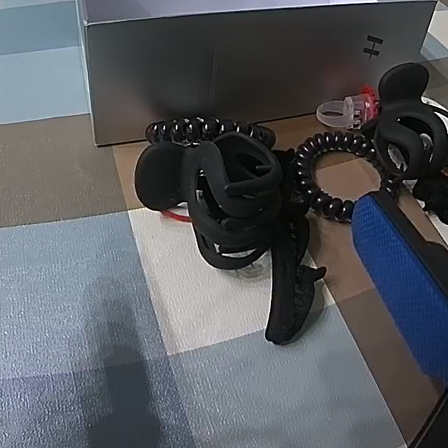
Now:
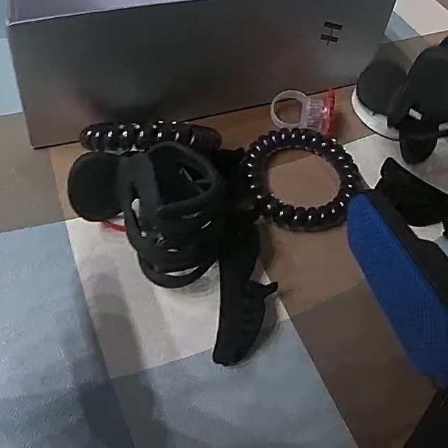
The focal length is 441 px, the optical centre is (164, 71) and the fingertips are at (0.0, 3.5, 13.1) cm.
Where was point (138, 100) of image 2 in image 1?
[197, 103]
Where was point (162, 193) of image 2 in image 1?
[228, 174]
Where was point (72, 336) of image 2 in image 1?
[129, 316]
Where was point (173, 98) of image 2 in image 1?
[228, 104]
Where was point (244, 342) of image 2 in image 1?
[294, 323]
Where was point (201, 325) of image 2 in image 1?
[254, 307]
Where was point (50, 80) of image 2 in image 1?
[119, 81]
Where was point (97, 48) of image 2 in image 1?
[163, 52]
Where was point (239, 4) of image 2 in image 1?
[288, 16]
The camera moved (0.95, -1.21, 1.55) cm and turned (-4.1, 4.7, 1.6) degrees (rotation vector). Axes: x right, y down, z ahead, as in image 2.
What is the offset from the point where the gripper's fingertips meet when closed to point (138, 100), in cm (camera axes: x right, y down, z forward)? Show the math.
In image 1: (197, 103)
Lens distortion: small
With the camera's turn undone = (197, 103) rotated by (4.1, -4.7, -1.6) degrees = (161, 71)
Parallax in y = 71 - 100 = -29 px
Pixels from centre = 71 - 71 = 0 px
Depth = (focal length * move down - pixels from centre * move ahead) / parallax = (441 * (-1.21) - 0 * 1.55) / (-29) = (-533.61 - 0) / (-29) = -533.61 / (-29) = 18.4 cm
Right of the camera = (x - centre x) * depth / focal length = (138 - 164) * 18.4 / 441 = -1.1 cm
Down from the camera = (y - centre y) * depth / focal length = (100 - 71) * 18.4 / 441 = 1.2 cm
From the fingertips = (right, down, depth) - fingertips = (-1.1, 1.2, 18.4) - (0.0, 3.5, 13.1) = (-1.1, -2.3, 5.3) cm
Would the fingertips close on that exact spot? no
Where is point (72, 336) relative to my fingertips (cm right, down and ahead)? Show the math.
In image 1: (129, 316)
Lens distortion: too large to triangulate
Depth: about 12.3 cm
Right of the camera: about -3.0 cm
Down from the camera: about 8.6 cm
From the fingertips = (right, down, depth) - fingertips = (-3.0, 8.6, 12.3) - (0.0, 3.5, 13.1) = (-3.0, 5.1, -0.8) cm
Would the fingertips close on that exact spot? no
